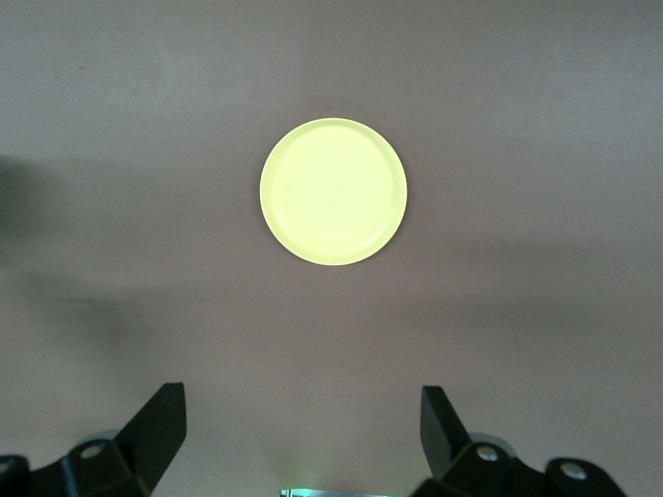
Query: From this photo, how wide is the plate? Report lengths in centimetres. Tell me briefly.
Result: About 18.8 cm, judging by the image.
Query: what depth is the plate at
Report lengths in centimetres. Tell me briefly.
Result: It's about 51.8 cm away.
